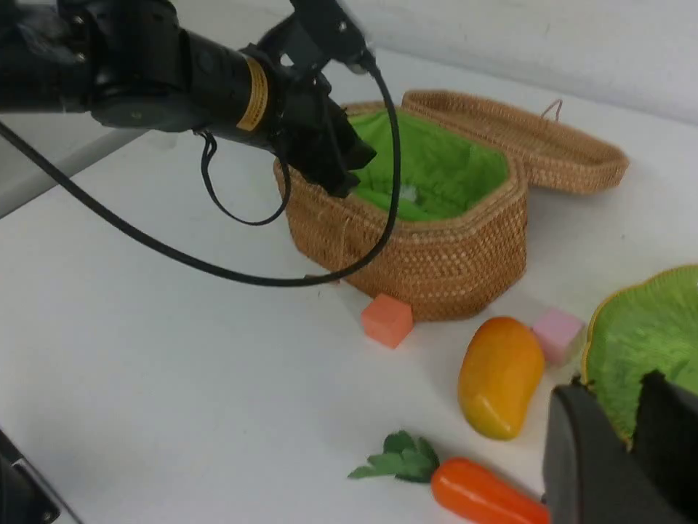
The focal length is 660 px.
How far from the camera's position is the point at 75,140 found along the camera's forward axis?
1.013 m

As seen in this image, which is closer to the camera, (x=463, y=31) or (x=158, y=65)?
(x=158, y=65)

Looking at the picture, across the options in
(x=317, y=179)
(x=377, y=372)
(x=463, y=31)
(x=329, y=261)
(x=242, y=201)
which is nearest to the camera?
(x=317, y=179)

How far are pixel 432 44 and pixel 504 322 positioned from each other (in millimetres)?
623

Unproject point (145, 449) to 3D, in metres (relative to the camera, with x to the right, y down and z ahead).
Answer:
(-0.188, 0.174, 0.612)

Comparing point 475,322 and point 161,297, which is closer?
point 475,322

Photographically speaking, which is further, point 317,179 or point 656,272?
point 656,272

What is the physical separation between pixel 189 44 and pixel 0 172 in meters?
0.791

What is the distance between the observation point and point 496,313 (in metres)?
0.656

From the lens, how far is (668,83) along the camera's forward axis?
82.0 cm

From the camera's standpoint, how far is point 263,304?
0.725 m

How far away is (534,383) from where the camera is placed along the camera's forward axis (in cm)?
55.0

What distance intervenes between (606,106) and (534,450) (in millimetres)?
547

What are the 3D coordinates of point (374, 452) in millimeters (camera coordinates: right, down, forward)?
(22, 164, 564)

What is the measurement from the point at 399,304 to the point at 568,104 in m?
0.461

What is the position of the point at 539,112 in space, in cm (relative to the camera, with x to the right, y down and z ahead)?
(26.1, -20.4, 90.5)

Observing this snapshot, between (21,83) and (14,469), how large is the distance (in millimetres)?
390

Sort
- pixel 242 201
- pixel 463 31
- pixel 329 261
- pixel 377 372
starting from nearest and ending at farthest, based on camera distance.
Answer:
pixel 377 372 → pixel 329 261 → pixel 242 201 → pixel 463 31

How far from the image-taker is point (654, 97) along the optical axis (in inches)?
33.31

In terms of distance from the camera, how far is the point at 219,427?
24.18 inches

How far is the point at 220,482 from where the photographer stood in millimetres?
570

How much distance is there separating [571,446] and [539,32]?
910mm

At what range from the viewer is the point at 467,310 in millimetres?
649
